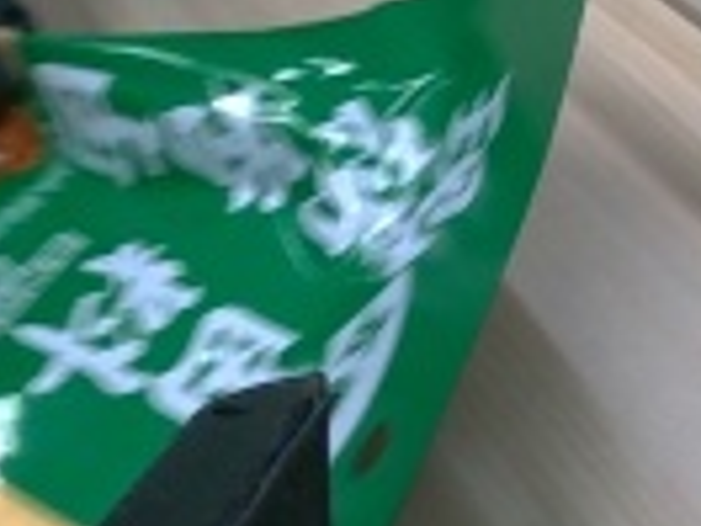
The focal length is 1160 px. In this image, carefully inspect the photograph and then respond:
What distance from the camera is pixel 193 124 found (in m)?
0.192

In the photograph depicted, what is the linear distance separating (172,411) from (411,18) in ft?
0.227

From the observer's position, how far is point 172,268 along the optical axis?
187 millimetres

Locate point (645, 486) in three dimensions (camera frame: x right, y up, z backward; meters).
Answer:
(0.044, -0.033, -0.165)

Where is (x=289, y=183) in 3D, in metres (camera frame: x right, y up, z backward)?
(-0.009, 0.012, -0.185)

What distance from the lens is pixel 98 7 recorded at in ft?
0.891

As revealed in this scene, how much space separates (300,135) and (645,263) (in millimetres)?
60

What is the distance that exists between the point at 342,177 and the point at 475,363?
0.037 meters

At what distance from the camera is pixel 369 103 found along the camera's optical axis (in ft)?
0.591

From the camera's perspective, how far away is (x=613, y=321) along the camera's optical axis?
18.5 centimetres

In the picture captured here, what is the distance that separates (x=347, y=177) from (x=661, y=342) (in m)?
0.056

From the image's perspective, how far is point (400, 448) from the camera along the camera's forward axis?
0.146 m

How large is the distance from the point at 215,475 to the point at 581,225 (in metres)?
0.130

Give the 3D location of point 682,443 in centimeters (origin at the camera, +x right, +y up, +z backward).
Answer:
(5.0, -2.7, -16.8)

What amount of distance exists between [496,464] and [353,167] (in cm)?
5.0

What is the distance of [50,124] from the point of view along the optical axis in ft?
0.699

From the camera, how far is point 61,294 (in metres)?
0.192

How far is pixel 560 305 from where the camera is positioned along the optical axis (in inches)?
7.47
